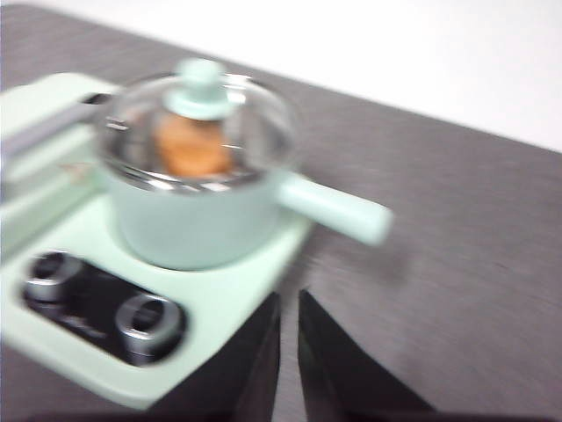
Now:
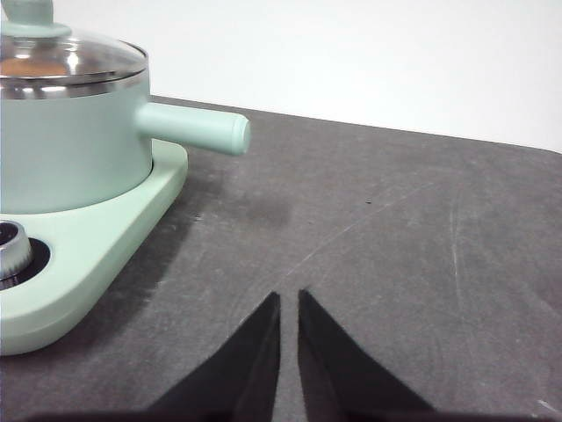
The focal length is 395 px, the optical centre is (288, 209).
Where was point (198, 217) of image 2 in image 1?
[317, 259]
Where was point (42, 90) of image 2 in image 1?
[204, 186]
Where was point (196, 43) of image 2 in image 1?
[344, 31]
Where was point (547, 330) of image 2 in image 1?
out of view
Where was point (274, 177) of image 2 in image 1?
[401, 212]
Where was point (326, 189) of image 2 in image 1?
[456, 239]
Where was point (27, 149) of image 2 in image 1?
[186, 227]
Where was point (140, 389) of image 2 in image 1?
out of view
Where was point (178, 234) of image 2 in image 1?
[299, 278]
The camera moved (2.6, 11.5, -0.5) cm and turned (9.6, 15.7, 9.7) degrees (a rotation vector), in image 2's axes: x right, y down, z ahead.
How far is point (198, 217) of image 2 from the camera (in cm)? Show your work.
In image 1: (317, 259)
Lens distortion: small
With the camera's turn undone = (317, 259) rotated by (-9.6, -15.7, -9.7) degrees = (221, 333)
Disparity in y = 333 - 217 = 116 px
Pixels from centre = 333 - 209 = 124 px
Depth = (focal length * move down - pixels from centre * move ahead) / disparity = (395 * 11.5 - 124 * (-0.5)) / 116 = (4542.5 - (-62)) / 116 = 4604.5 / 116 = 39.7 cm
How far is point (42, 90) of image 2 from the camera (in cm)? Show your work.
In image 1: (204, 186)
Lens distortion: small
With the camera's turn undone = (204, 186) rotated by (-9.6, -15.7, -9.7) degrees = (83, 280)
Disparity in y = 280 - 90 = 190 px
Pixels from centre = 280 - 209 = 71 px
Depth = (focal length * move down - pixels from centre * move ahead) / disparity = (395 * 11.5 - 71 * (-0.5)) / 190 = (4542.5 - (-35.5)) / 190 = 4578 / 190 = 24.1 cm
